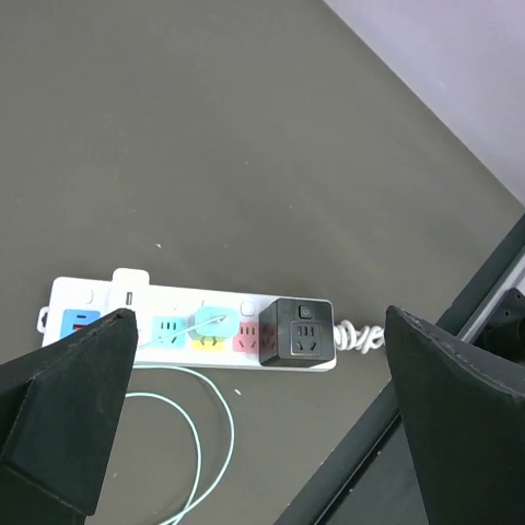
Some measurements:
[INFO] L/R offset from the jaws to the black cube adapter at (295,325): Right by 3.6 cm
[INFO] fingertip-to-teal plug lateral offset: Left by 3.2 cm
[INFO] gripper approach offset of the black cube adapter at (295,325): 13.7 cm
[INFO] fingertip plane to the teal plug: 14.8 cm
